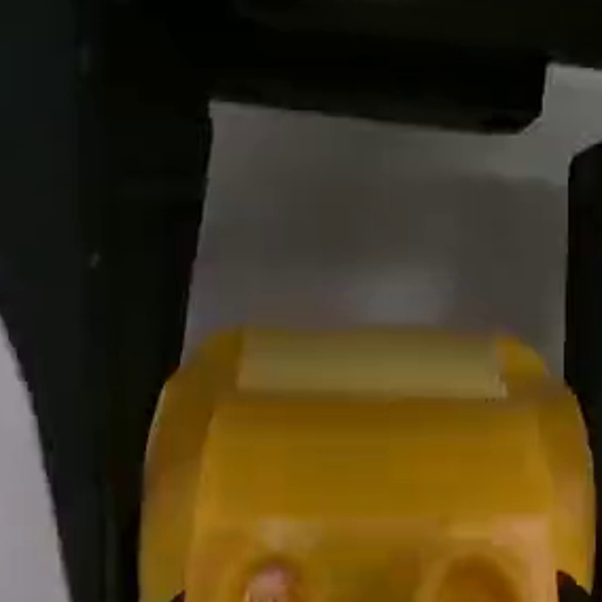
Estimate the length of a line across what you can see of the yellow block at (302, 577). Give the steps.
Actual size ≈ 5.0 cm
Endpoints: (143, 577), (590, 577)
Size in the image = 590 − 143 = 447 px
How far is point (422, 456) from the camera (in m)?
0.08
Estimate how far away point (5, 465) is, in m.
0.13
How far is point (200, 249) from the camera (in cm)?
14.4
